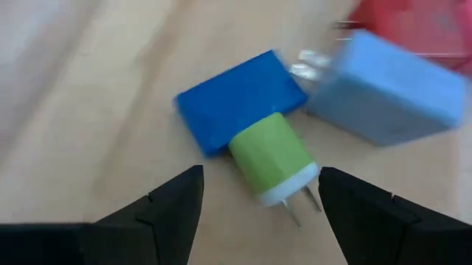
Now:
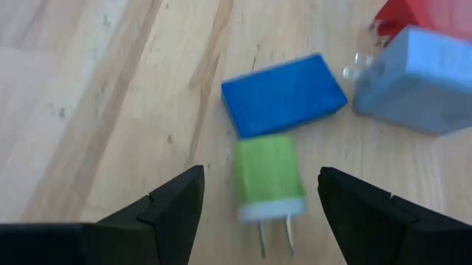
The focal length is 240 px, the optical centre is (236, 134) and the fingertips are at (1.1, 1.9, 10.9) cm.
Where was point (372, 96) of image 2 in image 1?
[319, 98]
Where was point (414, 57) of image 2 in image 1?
[355, 63]
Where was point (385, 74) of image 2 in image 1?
[330, 77]
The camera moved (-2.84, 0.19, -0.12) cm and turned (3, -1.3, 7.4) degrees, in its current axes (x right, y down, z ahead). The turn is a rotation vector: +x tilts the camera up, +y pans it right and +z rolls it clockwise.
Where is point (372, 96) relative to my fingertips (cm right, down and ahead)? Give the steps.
Same point in image 1: (319, 98)
Lens distortion: small
With the camera's turn undone = (319, 98) rotated by (-3, 1.3, -7.4) degrees = (320, 100)
Disparity in x = 320 - 372 = -52 px
Pixels from centre = 320 - 236 = 84 px
Depth = (focal length · move right - pixels from centre · move ahead) / disparity = (240 · (-2.84) - 84 · (-0.12)) / (-52) = (-681.6 - (-10.08)) / (-52) = -671.52 / (-52) = 12.9 cm
Right of the camera = (x - centre x) · depth / focal length = (372 - 236) · 12.9 / 240 = 7.3 cm
Down from the camera = (y - centre y) · depth / focal length = (96 - 134) · 12.9 / 240 = -2.0 cm
From the fingertips = (right, down, depth) - fingertips = (7.3, -2.0, 12.9) - (1.1, 1.9, 10.9) = (6.2, -3.9, 2.0) cm
Between the fingers? no
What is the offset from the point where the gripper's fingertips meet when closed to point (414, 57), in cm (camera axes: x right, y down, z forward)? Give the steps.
Same point in image 1: (355, 63)
Lens distortion: small
With the camera's turn undone = (355, 63) rotated by (-3, 1.3, -7.4) degrees = (351, 61)
Disparity in x = 351 - 414 = -63 px
Pixels from centre = 351 - 236 = 115 px
Depth = (focal length · move right - pixels from centre · move ahead) / disparity = (240 · (-2.84) - 115 · (-0.12)) / (-63) = (-681.6 - (-13.8)) / (-63) = -667.8 / (-63) = 10.6 cm
Right of the camera = (x - centre x) · depth / focal length = (414 - 236) · 10.6 / 240 = 7.9 cm
Down from the camera = (y - centre y) · depth / focal length = (57 - 134) · 10.6 / 240 = -3.4 cm
From the fingertips = (right, down, depth) - fingertips = (7.9, -3.4, 10.6) - (1.1, 1.9, 10.9) = (6.8, -5.3, -0.3) cm
Between the fingers? no
